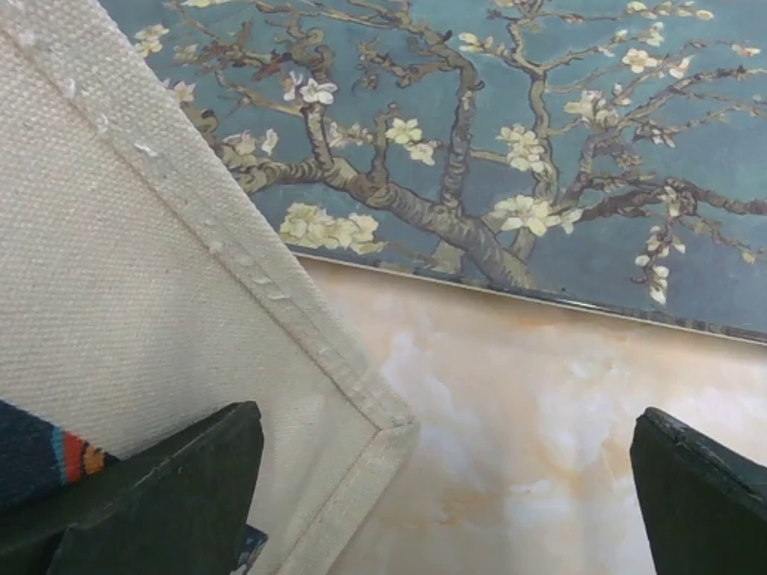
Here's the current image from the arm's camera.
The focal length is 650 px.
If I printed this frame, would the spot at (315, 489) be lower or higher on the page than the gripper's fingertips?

lower

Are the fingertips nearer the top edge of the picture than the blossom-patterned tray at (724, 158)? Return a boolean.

false

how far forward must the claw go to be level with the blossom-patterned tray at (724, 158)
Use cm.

15 cm

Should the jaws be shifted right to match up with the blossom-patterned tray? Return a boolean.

true

